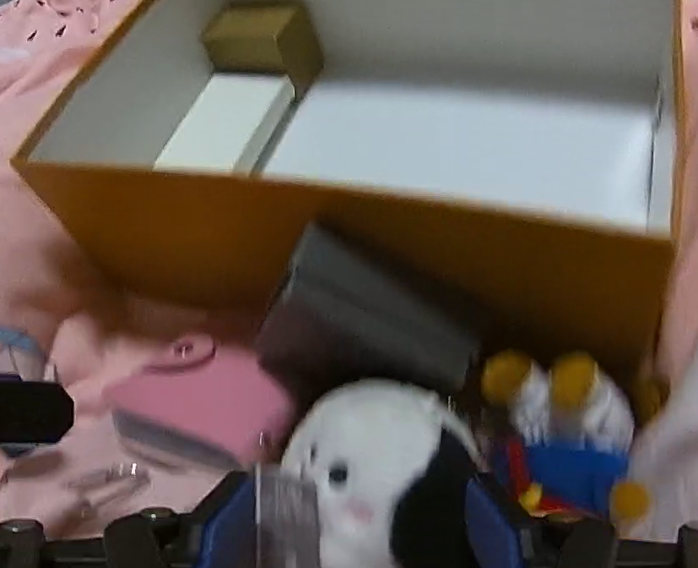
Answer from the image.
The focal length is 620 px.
1. How much is the distance from point (81,303) to point (493,210)? Measure in millimeters. Leave out the unit.
253
2. Determine whether point (612,13) or point (239,374) is closer to the camera.
point (239,374)
3. What is the depth separation between point (493,210) and point (60,491), the farther of the two? Measure in millimeters. Leave out the unit.
29
4. How far does point (19,441) sit from point (266,225)? Measure in millimeters. Leave out the unit.
127
5. What's the front-to-back distance from point (19,441) to point (266,225), relative to the camera? Measure in millimeters. Leave out the unit.
91
6. Check: point (81,303) nearer than 600 mm to camera? Write 1 for yes and 0 for no.
1
7. What's the distance between point (239,374) and point (612,13)? Measure in millimeters. Leave out the unit.
288
